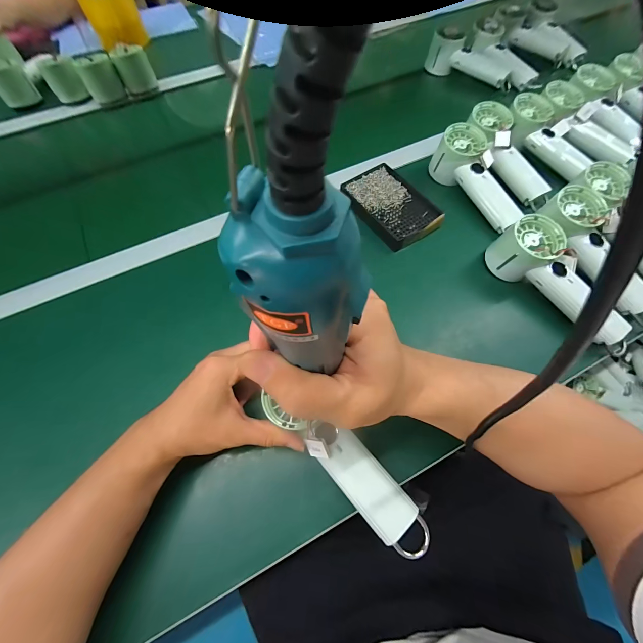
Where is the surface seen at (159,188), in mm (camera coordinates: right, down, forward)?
(-330, -271, 580)

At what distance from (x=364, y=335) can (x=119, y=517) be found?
25.5 cm

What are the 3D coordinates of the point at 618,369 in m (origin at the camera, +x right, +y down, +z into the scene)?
(0.718, 0.116, 0.689)

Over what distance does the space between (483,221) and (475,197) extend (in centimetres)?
3.8

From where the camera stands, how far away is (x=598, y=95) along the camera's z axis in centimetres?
48.8

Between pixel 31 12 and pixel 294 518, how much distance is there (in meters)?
1.256

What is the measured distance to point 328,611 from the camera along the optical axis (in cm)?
35.2

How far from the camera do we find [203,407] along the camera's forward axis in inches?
9.57

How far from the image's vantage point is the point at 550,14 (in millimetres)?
632

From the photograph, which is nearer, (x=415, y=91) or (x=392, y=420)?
(x=392, y=420)

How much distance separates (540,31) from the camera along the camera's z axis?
637mm

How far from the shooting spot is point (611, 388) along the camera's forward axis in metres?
0.679

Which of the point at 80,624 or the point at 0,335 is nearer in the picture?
the point at 80,624

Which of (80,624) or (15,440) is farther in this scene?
(15,440)

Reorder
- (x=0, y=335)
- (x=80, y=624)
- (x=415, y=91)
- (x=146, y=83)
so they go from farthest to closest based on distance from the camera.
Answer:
(x=415, y=91) → (x=146, y=83) → (x=0, y=335) → (x=80, y=624)

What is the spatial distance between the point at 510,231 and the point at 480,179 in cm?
12.6

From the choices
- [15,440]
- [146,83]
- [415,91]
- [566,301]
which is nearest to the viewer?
[566,301]

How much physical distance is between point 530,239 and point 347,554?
466 mm

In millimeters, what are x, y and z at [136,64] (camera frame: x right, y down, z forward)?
(-372, -515, 572)

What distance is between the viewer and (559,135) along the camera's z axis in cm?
46.1

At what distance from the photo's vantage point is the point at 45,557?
0.208 metres

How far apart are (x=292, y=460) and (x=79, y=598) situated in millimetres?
188

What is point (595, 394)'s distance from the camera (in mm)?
610
